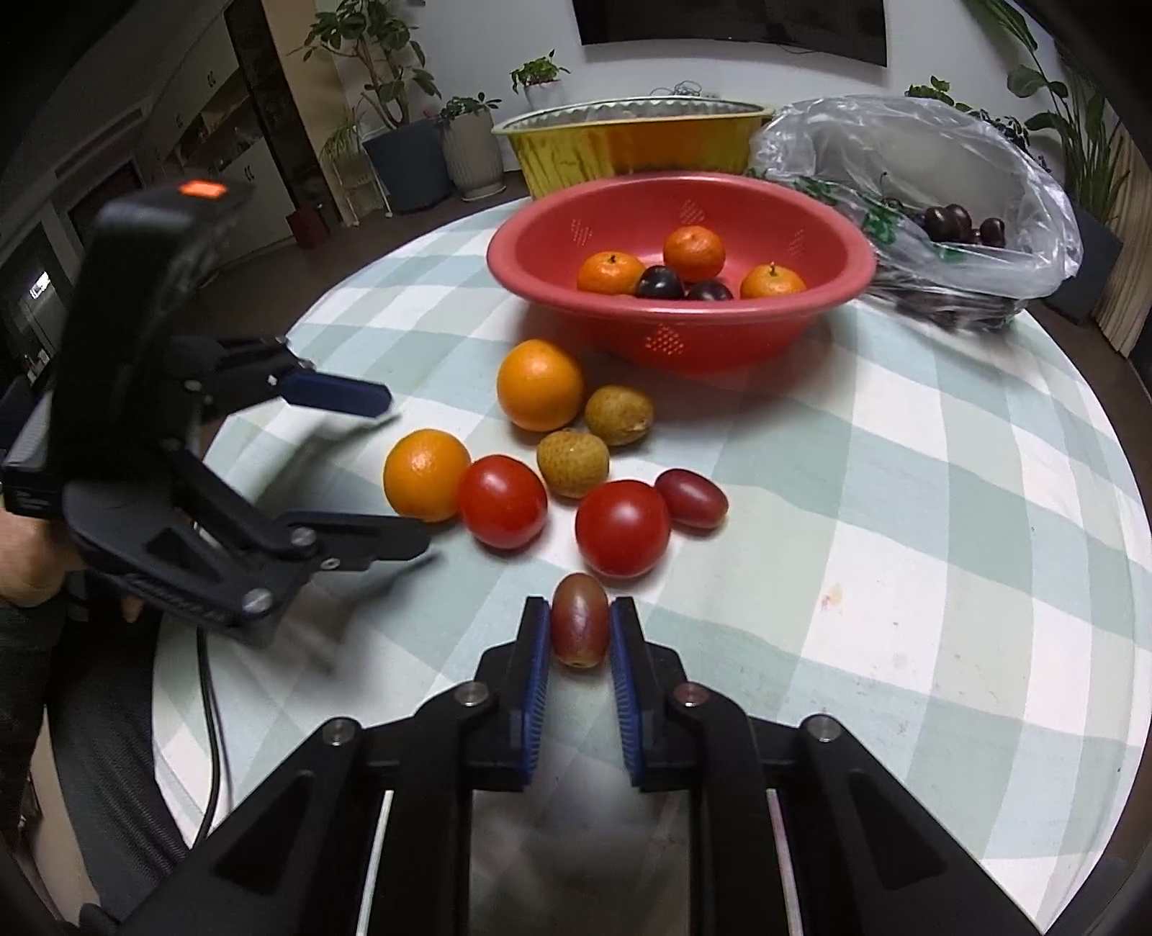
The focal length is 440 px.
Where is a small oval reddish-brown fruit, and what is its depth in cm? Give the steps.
Location: (578, 620)
Opposite edges: (580, 572), (580, 669)
Span in pixels = 669 - 572 = 97 px
Physical span ≈ 2.9 cm
Depth = focal length * physical span / span in pixels = 440 * 2.9 / 97 = 13.2 cm
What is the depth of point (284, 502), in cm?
19.9
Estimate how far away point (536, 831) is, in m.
0.105
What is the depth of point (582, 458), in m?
0.156
